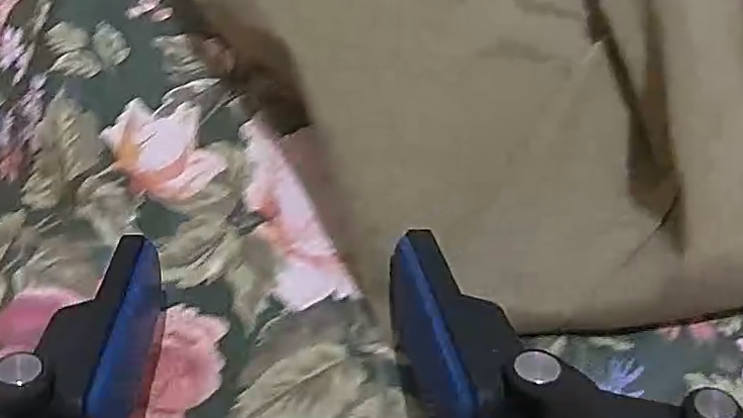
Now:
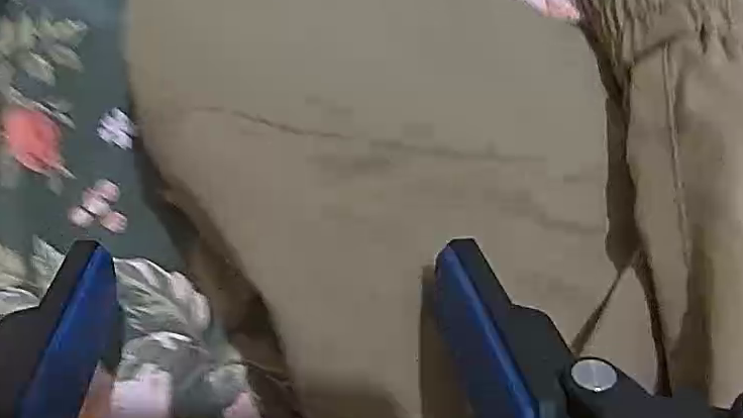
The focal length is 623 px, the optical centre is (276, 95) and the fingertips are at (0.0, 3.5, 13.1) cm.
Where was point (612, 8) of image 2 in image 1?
out of view
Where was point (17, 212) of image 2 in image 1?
[84, 7]
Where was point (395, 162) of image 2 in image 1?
out of view
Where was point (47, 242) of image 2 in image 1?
[108, 23]
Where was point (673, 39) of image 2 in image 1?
out of view
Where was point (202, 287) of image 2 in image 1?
[231, 45]
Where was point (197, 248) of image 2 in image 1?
[227, 21]
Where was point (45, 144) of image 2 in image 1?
out of view
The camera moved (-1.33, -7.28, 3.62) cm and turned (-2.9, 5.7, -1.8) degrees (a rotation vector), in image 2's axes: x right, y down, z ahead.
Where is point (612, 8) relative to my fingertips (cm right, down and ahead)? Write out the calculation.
In image 1: out of view, so can't triangulate
Depth by eye ≈ 17.8 cm
Right of the camera ≈ 10.8 cm
Down from the camera ≈ -2.8 cm
From the fingertips = (right, down, depth) − fingertips = (10.8, -2.8, 17.8) − (0.0, 3.5, 13.1) = (10.8, -6.3, 4.7) cm
Would the fingertips close on that exact spot? no
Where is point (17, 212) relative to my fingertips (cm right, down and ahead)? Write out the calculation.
In image 1: (84, 7)
Lens distortion: large, but it has little effect on this depth
Corrected for the turn = (84, 7) rotated by (2.9, -5.7, 1.8) degrees = (15, -37)
Parallax in y = -37 − 212 = -249 px
Pixels from centre = -37 − 95 = -132 px
Depth = (focal length × move down − pixels from centre × move ahead) / parallax = (623 × (-7.28) − (-132) × 3.62) / (-249) = (-4535.44 − (-477.84)) / (-249) = -4057.6 / (-249) = 16.3 cm
Right of the camera ≈ -7.3 cm
Down from the camera ≈ 3.3 cm
From the fingertips = (right, down, depth) − fingertips = (-7.3, 3.3, 16.3) − (0.0, 3.5, 13.1) = (-7.3, -0.2, 3.2) cm
Would the fingertips close on that exact spot? no
